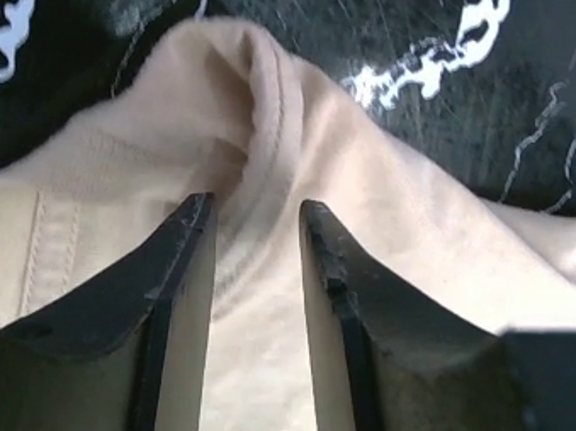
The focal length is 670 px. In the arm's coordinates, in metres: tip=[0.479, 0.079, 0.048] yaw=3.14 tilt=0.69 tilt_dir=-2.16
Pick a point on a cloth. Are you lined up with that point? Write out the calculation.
Cloth: at (226, 116)
Going straight down, the gripper lands at: (235, 194)
Offset right in the image ~ 0.000 m
Offset up in the image ~ 0.018 m
Image right, in the arm's axes = (cos(yaw), sin(yaw)) = (cos(3.14), sin(3.14)) = (-1.000, 0.002)
Image up, in the arm's axes = (-sin(yaw), cos(yaw)) = (-0.002, -1.000)
Move = offset right * image right + offset up * image up = 0.000 * (-1.000, 0.002) + 0.018 * (-0.002, -1.000) = (0.000, -0.018) m
New position = tip + move = (0.479, 0.079) + (0.000, -0.018) = (0.479, 0.061) m
Distance to move = sqrt(0.000**2 + (-0.018)**2) = 0.018 m
Lined up (within 0.02 m)? 0.018 < 0.02, so yes
